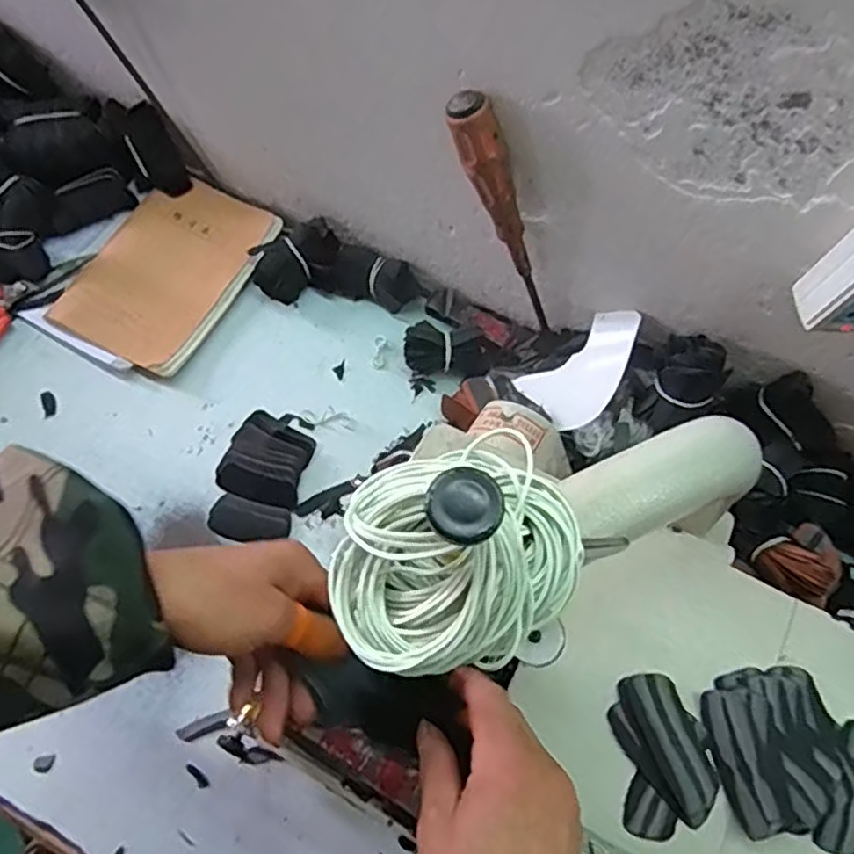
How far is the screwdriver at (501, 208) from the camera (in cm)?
52.8
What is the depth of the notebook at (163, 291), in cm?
65.7
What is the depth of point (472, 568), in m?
0.206
